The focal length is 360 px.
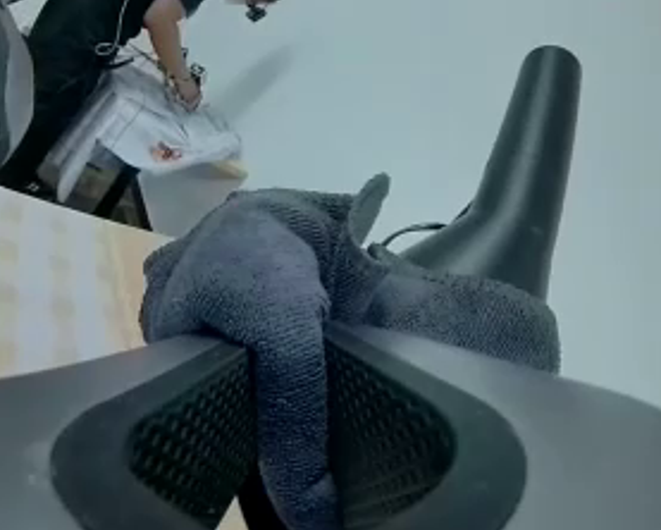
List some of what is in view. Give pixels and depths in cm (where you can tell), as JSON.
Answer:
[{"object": "person", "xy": [165, 5]}, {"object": "dark blue cloth", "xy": [292, 290], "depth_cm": 10.2}]

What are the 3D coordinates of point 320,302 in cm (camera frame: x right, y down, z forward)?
(-0.3, 1.0, 10.4)

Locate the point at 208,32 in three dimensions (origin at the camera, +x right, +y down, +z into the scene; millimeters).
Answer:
(-778, -1450, 1877)

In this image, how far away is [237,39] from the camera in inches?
67.02

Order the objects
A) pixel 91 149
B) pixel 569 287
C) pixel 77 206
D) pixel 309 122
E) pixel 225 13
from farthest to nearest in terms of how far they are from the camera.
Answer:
1. pixel 225 13
2. pixel 77 206
3. pixel 309 122
4. pixel 91 149
5. pixel 569 287

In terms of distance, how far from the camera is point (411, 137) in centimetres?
109.5

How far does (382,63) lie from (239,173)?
751 millimetres

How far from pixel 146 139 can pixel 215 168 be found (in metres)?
0.404

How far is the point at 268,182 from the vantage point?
1.402 m

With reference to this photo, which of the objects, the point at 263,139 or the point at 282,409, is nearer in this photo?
the point at 282,409

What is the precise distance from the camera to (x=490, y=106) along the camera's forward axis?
96.4 cm

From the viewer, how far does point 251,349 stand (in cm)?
10.0

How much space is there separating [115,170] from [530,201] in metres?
2.070

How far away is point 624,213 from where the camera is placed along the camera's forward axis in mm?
759

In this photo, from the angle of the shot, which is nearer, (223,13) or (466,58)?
(466,58)

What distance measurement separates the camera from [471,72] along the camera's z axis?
100.0 cm

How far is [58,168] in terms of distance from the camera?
1.156 m

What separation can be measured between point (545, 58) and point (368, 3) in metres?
1.405
